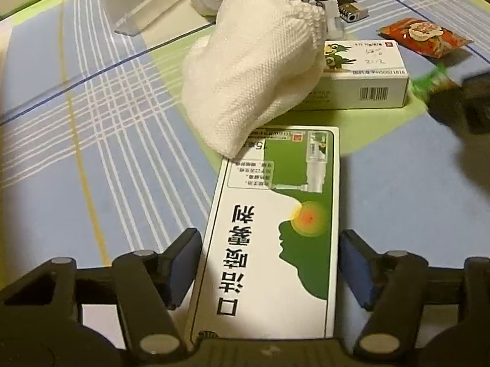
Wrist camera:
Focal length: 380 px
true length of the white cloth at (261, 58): 81 mm
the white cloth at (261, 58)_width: 56 mm
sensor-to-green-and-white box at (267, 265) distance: 137 mm
